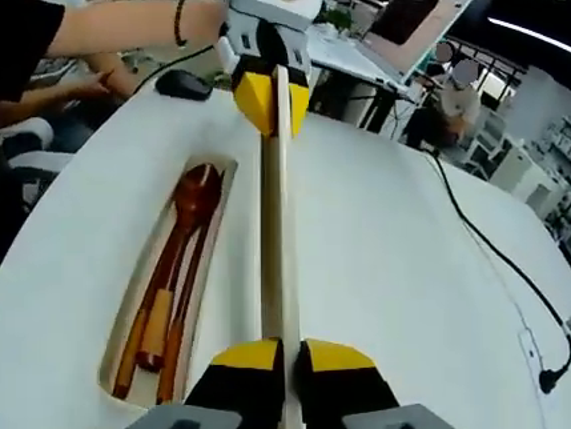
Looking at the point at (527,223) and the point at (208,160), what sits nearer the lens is the point at (208,160).
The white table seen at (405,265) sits 28 centimeters from the camera.
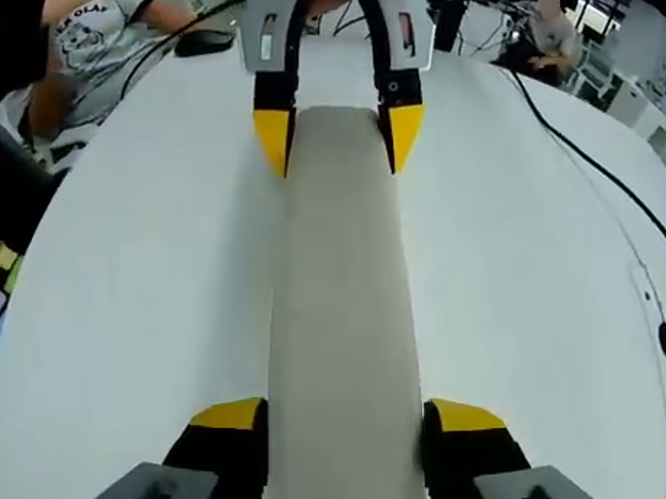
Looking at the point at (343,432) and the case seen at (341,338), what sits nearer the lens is the point at (343,432).
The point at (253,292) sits 16 centimeters from the camera.
